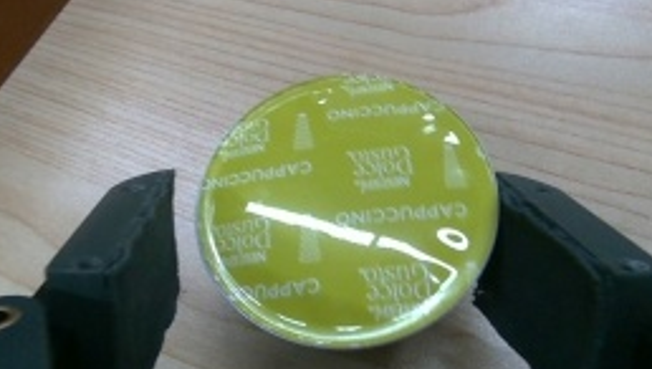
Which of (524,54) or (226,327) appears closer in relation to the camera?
(226,327)

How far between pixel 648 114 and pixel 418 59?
0.059 metres

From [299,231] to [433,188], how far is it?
0.069 feet

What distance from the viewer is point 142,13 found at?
0.168 metres

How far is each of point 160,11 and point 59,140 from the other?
5.1 cm

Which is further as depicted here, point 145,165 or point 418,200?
point 145,165

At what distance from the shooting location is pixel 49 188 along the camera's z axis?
14.4 centimetres

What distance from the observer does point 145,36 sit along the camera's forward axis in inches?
6.46

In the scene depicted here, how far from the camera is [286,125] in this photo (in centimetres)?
8.8

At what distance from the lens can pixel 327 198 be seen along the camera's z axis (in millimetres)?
83

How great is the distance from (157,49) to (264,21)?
0.033 m

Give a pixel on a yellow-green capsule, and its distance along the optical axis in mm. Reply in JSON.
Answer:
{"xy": [344, 211], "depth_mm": 82}

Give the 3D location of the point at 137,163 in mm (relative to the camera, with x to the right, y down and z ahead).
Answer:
(-51, -6, 146)

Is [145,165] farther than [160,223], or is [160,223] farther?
[145,165]

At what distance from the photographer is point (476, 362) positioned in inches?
4.74

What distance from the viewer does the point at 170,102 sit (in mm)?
153

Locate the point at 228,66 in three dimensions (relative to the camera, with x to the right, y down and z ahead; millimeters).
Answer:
(-28, -34, 157)

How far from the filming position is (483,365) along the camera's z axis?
0.395 feet
